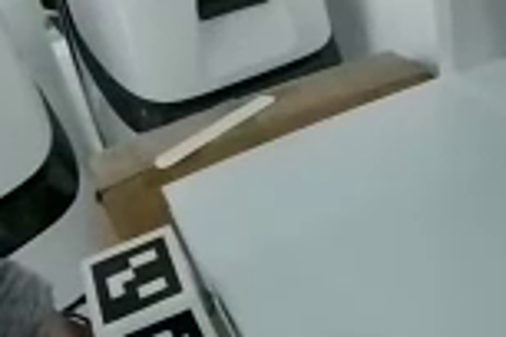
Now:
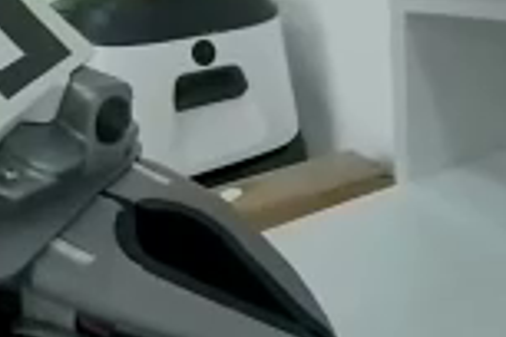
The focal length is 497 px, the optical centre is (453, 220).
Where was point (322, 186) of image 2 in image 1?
[359, 86]
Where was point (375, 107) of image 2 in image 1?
[411, 4]
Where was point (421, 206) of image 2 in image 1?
[469, 98]
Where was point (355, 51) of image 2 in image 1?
out of view
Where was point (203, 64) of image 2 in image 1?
out of view
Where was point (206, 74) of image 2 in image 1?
out of view
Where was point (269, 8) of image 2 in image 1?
out of view
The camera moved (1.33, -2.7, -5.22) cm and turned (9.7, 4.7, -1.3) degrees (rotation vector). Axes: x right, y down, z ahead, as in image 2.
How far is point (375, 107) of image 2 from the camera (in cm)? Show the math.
Same point in image 1: (411, 4)
Lens distortion: too large to triangulate
Depth ≈ 111.3 cm
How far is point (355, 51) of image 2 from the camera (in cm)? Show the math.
Same point in image 1: out of view, so can't triangulate
Depth ≈ 110.2 cm
